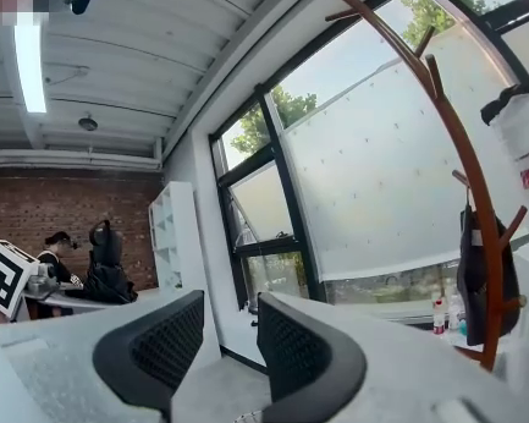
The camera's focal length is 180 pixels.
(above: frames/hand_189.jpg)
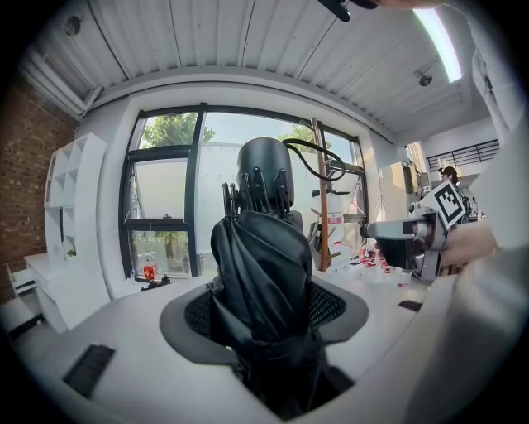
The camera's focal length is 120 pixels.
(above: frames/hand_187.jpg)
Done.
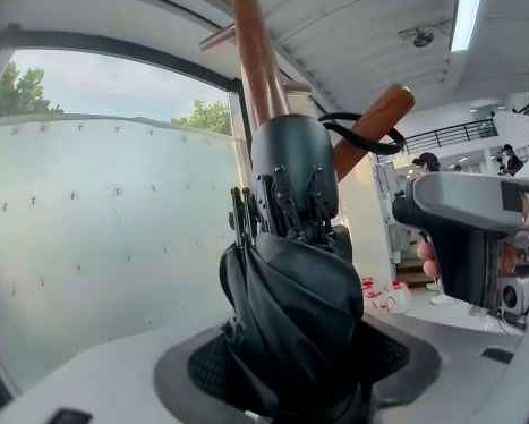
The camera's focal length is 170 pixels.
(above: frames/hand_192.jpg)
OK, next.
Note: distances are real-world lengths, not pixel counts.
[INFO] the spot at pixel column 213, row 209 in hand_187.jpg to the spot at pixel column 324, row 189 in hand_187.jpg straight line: 3.7 feet.
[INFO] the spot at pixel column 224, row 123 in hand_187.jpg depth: 4.5 feet.
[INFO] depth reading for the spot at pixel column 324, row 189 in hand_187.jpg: 2.0 feet.
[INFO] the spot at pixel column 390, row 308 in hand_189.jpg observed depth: 3.6 feet.
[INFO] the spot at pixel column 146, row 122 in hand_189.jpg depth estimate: 6.6 feet.
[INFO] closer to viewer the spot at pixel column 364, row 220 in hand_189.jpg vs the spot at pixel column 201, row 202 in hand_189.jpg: The spot at pixel column 364, row 220 in hand_189.jpg.
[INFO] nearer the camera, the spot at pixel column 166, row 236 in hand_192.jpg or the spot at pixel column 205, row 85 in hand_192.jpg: The spot at pixel column 166, row 236 in hand_192.jpg.
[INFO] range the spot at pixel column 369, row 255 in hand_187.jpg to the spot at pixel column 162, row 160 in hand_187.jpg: 10.4 feet.
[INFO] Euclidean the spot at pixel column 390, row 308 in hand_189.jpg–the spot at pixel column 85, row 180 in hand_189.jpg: 11.9 feet.
